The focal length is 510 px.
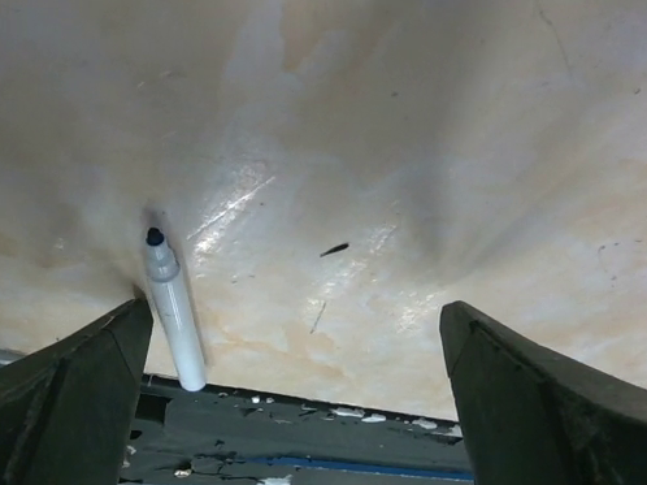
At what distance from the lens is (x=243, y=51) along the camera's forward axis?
3.62 inches

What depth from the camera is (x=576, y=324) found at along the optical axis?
0.193m

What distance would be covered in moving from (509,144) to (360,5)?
51 millimetres

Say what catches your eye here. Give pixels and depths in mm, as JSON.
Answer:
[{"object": "black rail", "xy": [300, 436], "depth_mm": 251}]

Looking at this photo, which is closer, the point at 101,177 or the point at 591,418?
the point at 591,418

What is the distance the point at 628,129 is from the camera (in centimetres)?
11.9

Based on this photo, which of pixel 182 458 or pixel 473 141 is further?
pixel 182 458

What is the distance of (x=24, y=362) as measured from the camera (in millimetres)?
94

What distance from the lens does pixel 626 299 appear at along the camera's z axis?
0.183m

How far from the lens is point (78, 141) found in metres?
0.102

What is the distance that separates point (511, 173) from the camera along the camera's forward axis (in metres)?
0.126

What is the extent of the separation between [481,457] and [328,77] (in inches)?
3.57

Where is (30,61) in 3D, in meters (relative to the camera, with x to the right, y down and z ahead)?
(-0.053, -0.032, 0.088)

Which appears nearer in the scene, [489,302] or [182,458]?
[489,302]

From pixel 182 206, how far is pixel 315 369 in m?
0.102

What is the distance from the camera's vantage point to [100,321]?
120mm

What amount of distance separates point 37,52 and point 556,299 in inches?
6.58

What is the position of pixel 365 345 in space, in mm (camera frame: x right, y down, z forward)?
(15, 38, 187)
